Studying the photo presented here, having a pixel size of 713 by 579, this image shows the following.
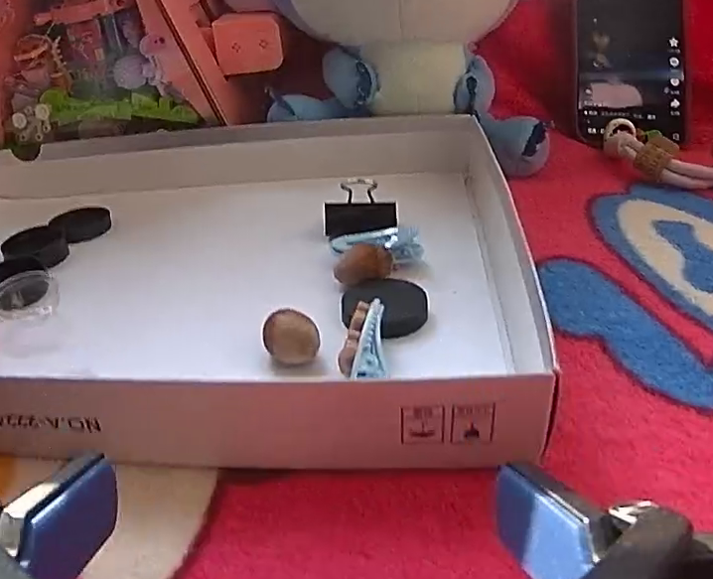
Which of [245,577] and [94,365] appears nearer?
[245,577]

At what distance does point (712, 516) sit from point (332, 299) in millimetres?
171

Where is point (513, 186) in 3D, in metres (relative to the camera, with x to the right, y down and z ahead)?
(0.086, -0.056, 0.393)

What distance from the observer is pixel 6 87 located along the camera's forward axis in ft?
1.360

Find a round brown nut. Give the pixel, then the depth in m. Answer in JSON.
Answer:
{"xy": [290, 336], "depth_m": 0.258}

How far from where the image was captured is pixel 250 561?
7.55 inches

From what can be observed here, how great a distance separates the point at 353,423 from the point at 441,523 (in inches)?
1.51

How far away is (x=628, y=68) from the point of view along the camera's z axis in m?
0.448

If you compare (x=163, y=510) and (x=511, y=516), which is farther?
(x=163, y=510)

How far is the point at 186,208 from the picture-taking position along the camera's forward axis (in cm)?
38.9

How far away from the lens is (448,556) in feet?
0.627

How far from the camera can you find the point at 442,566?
0.617 feet

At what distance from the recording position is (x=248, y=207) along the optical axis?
0.383 m

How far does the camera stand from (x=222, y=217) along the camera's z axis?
14.67 inches

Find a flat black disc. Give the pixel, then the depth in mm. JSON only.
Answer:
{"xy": [396, 307], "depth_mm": 283}

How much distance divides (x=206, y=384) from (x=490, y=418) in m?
0.080

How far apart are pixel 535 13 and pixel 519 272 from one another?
0.888ft

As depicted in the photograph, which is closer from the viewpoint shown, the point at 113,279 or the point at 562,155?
the point at 113,279

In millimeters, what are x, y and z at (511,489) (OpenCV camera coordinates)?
(27, 34, 122)
